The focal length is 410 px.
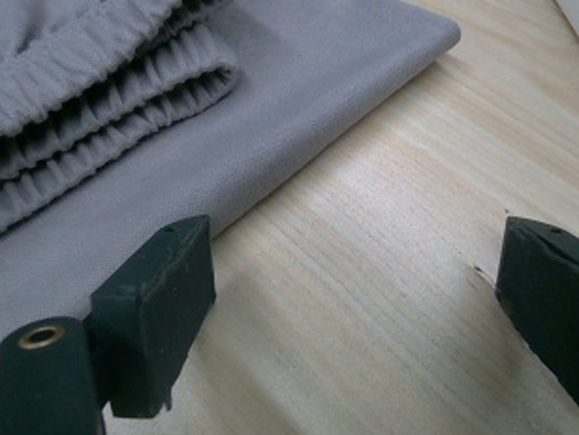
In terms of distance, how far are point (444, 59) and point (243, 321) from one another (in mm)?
114

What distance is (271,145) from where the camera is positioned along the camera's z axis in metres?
0.099

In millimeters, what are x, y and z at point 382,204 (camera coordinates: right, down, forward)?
(27, -4, 116)

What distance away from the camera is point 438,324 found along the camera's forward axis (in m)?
0.098

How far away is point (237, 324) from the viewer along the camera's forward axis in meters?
0.102

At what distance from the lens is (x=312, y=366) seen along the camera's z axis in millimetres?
96

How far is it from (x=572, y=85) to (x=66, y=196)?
16.6 centimetres

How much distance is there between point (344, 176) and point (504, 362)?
64mm

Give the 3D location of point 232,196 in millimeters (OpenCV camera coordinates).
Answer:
(-13, -5, 95)

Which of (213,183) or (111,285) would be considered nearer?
(111,285)

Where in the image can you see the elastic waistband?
[62, 130]

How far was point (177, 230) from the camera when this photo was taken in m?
0.082

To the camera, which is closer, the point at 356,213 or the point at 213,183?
the point at 213,183

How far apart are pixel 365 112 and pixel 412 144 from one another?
1.8 centimetres

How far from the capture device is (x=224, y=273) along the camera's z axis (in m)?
0.109

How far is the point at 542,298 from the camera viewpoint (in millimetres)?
73

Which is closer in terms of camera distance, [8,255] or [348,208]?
[8,255]

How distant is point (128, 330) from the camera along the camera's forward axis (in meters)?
0.062
